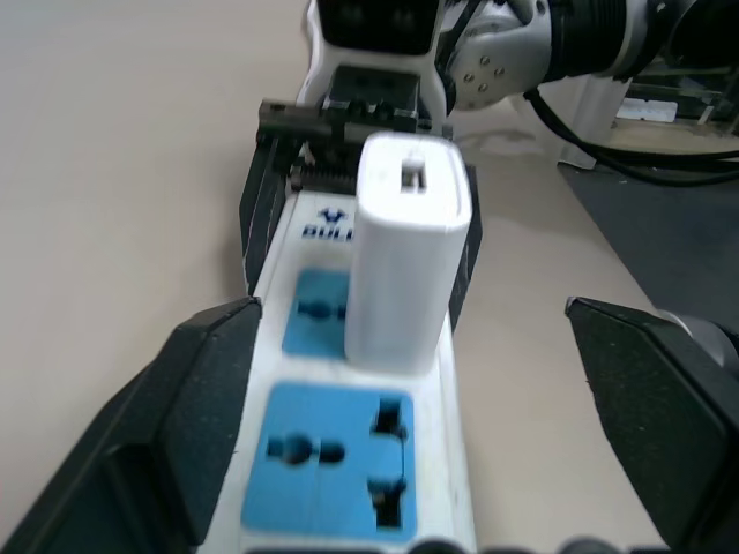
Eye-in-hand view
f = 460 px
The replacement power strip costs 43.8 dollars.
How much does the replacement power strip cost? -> 43.8 dollars
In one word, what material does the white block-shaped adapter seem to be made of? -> Plastic
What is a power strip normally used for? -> It is used to supply electricity to several devices from one wall outlet.
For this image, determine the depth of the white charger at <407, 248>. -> 3.7 inches.
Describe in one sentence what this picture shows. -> A robot gripper holds a white power strip with blue sockets and a white plug-in adapter on it above a pale surface, with another gripper's dark fingers in the foreground.
